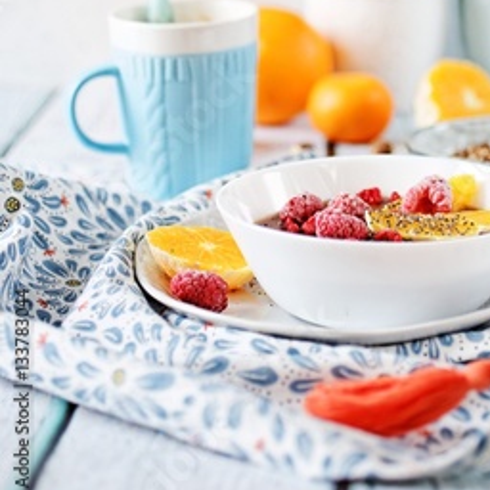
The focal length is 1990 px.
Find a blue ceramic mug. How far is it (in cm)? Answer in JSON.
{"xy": [180, 92], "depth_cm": 126.9}
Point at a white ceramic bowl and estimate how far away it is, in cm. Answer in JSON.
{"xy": [374, 263], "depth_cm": 94.0}
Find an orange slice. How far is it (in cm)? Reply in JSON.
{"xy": [433, 222], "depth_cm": 98.5}
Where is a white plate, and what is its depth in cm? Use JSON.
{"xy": [289, 326], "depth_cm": 95.9}
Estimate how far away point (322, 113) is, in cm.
142.2
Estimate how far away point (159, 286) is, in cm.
101.9
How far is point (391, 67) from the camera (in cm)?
154.4
